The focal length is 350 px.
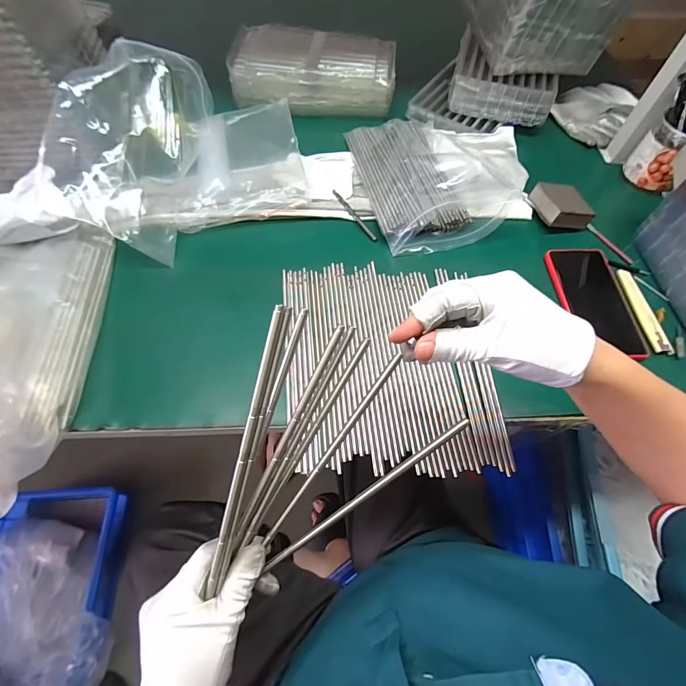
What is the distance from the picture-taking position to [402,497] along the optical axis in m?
0.49

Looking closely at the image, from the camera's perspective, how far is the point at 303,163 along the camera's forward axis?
0.56 m

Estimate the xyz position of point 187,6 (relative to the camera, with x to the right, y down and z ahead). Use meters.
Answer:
(-0.355, -0.771, 0.811)

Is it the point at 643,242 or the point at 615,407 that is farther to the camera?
the point at 643,242

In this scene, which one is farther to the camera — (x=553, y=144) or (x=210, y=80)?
(x=210, y=80)

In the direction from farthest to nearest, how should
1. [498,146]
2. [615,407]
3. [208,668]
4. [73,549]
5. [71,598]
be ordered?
[73,549] > [71,598] > [498,146] > [615,407] > [208,668]

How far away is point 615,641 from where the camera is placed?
0.595 ft

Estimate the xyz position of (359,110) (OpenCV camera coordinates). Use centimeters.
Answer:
(3.0, -40.8, 62.1)

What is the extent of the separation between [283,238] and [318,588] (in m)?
0.49

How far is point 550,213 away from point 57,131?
64.3 cm

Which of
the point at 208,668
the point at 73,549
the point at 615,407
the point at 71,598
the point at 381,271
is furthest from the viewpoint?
the point at 73,549

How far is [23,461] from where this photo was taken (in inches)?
12.48

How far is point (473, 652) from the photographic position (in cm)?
20.5

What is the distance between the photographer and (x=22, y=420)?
1.158 ft

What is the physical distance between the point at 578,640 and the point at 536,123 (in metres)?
0.70

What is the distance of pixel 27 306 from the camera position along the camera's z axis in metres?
0.40

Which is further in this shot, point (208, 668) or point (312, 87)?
point (312, 87)

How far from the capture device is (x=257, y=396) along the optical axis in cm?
20.5

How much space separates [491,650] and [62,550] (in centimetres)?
105.3

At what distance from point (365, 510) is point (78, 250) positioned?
0.53 m

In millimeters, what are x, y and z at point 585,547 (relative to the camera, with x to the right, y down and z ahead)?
(430, 364, 629)

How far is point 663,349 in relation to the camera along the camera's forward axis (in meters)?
0.42

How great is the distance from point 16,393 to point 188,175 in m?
0.36
